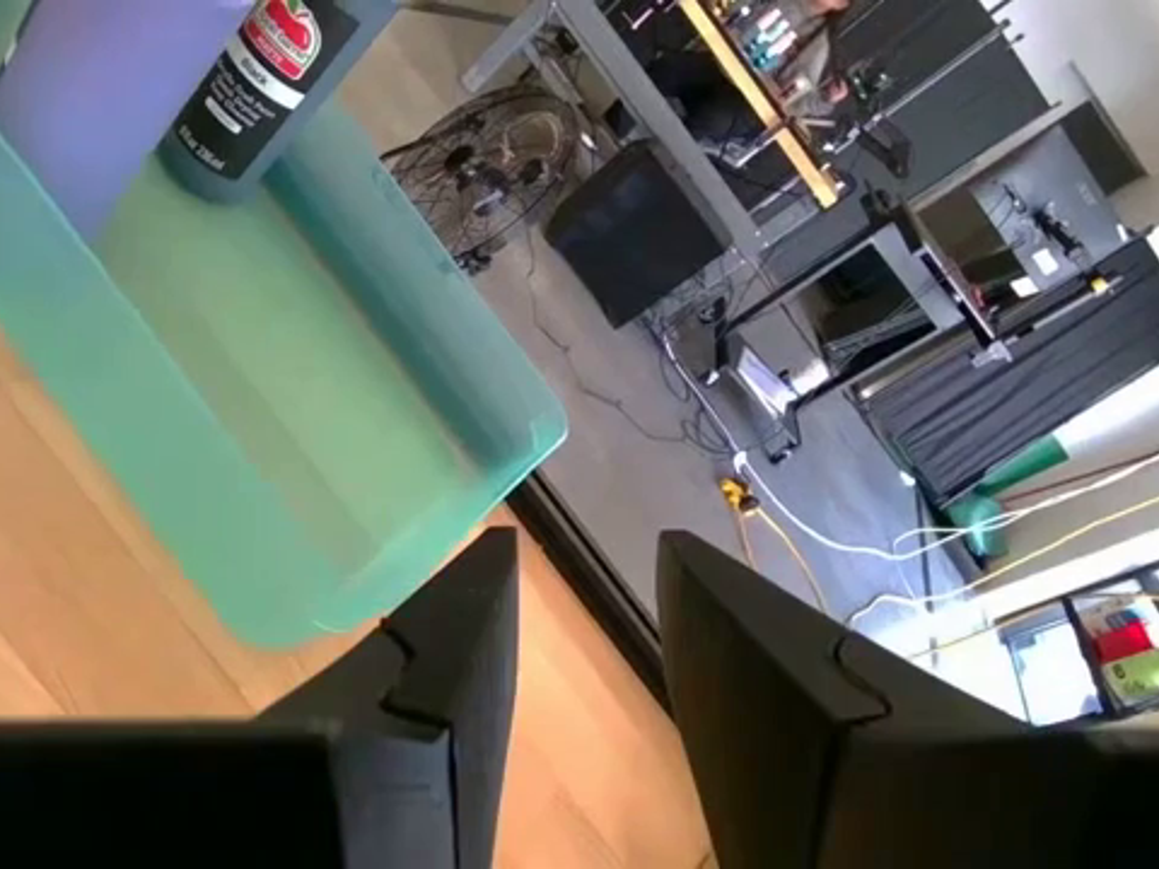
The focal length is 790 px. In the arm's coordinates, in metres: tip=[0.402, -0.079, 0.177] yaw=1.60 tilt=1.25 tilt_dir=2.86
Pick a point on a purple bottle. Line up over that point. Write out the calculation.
Purple bottle: at (109, 61)
Going straight down, the gripper lands at: (81, 860)
Error right in the image ~ -0.099 m (measured parallel to the ground, though from here the point appears right of the landing spot)
Error up in the image ~ 0.178 m
Image right, in the arm's axes = (cos(yaw), sin(yaw)) = (cos(1.60), sin(1.60)) = (-0.029, 1.000)
Image up, in the arm's axes = (-sin(yaw), cos(yaw)) = (-1.000, -0.029)
Move = error right * image right + error up * image up = -0.099 * (-0.029, 1.000) + 0.178 * (-1.000, -0.029) = (-0.175, -0.104) m
New position = tip + move = (0.402, -0.079) + (-0.175, -0.104) = (0.227, -0.183) m
Length of the move = sqrt((-0.175)**2 + (-0.104)**2) = 0.204 m
Already lined up (within 0.02 m)? 0.204 >= 0.02, so no
